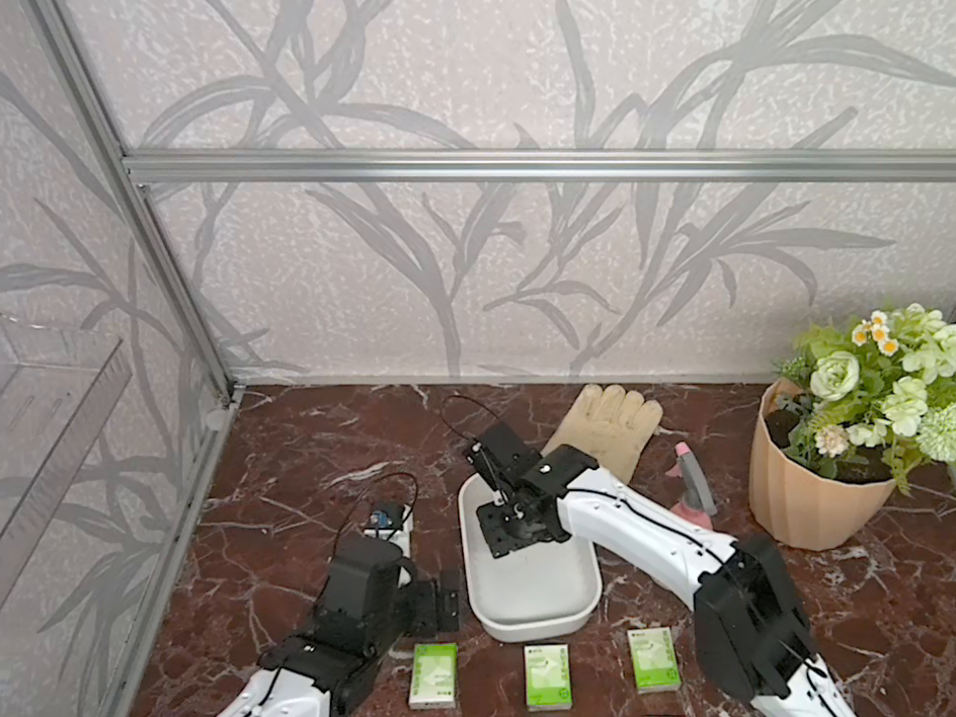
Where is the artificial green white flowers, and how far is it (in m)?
(837, 394), 0.860 m
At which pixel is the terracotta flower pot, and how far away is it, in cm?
(805, 507), 91.3 cm
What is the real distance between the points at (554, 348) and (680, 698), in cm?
58.8
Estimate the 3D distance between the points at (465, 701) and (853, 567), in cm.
54.7
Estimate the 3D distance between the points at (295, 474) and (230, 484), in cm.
9.3
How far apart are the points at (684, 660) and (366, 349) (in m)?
0.700
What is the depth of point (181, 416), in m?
1.157
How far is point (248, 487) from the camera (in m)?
1.100
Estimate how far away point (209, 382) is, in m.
1.230
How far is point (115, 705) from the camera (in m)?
0.938
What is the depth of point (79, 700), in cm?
90.2
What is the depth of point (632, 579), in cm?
100.0
